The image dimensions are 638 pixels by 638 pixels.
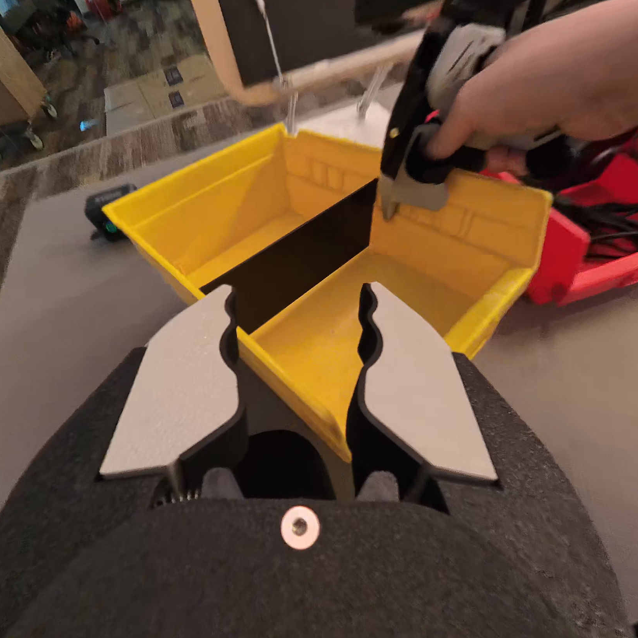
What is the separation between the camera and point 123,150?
85.00 inches

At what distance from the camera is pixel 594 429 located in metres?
0.273

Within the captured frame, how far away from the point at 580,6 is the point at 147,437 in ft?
11.710

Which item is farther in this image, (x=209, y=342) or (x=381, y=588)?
(x=209, y=342)

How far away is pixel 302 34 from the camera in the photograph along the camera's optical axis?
36.2cm

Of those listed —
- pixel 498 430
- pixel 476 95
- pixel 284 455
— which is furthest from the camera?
pixel 284 455

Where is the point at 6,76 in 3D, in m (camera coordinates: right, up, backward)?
(-2.224, 1.727, -2.050)

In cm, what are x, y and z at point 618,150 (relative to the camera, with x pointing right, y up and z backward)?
(33.3, 19.0, -36.0)

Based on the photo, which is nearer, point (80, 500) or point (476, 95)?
point (80, 500)

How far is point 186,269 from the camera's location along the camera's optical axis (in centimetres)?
34.2

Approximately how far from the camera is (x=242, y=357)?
212 mm

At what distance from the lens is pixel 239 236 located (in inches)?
14.64

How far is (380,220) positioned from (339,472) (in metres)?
0.234

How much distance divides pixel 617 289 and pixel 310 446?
0.349 metres

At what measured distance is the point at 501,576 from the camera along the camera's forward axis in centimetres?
4.7

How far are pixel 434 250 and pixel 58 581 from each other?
0.296 meters

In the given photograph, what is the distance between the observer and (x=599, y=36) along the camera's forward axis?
0.484 ft

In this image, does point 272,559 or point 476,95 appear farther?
point 476,95

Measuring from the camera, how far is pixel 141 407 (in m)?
0.072

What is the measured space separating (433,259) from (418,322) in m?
0.207

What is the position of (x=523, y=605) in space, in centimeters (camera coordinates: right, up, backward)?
(2.7, -3.8, -4.5)

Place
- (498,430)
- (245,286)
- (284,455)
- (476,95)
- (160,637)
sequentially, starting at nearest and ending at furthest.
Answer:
(160,637) → (498,430) → (476,95) → (245,286) → (284,455)

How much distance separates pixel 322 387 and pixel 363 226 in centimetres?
16.4
